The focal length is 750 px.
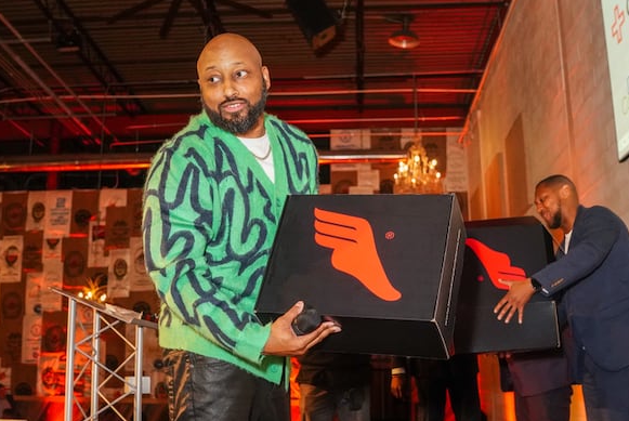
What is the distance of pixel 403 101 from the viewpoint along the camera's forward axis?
11.1 m

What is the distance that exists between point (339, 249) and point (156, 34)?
838 cm

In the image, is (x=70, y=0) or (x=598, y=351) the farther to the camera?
(x=70, y=0)

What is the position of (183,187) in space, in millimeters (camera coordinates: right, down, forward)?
(-251, -44, 1433)

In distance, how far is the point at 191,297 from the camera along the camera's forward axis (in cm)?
136

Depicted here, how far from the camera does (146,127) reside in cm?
1140

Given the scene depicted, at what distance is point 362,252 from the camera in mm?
1363

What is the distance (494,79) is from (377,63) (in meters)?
1.91

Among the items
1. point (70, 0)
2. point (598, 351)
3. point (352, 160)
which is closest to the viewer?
point (598, 351)

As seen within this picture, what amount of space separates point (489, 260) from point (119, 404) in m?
6.49

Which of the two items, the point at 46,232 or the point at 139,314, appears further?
the point at 46,232

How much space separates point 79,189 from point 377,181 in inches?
181

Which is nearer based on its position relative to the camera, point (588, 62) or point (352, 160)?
point (588, 62)

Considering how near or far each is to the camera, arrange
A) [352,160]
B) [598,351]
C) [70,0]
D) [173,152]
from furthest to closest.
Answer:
[352,160], [70,0], [598,351], [173,152]

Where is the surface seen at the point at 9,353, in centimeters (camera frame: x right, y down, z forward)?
(-442, 207, 1082)

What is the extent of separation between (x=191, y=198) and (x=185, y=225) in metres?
0.05

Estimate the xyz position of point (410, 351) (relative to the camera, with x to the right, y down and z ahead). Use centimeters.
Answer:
(17, 25, 134)

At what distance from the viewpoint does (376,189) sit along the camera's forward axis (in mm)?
10815

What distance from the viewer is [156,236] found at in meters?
1.41

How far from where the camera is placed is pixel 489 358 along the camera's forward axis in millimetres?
8285

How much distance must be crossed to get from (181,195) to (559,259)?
250 cm

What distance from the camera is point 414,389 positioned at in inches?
255

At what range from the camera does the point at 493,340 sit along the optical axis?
2.85 meters
